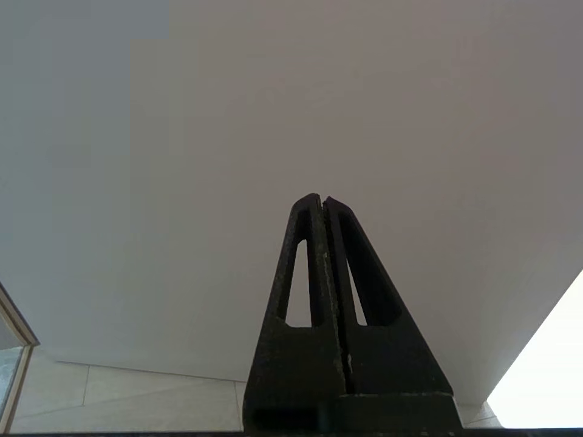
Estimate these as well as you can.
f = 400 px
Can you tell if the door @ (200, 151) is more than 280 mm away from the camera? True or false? true
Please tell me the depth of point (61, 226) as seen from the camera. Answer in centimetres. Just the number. 60.3
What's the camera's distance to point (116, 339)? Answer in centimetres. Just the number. 80.5
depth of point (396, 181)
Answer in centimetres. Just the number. 49.9
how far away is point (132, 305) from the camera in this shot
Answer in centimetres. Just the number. 71.8
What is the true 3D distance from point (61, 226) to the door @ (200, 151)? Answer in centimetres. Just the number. 27.9
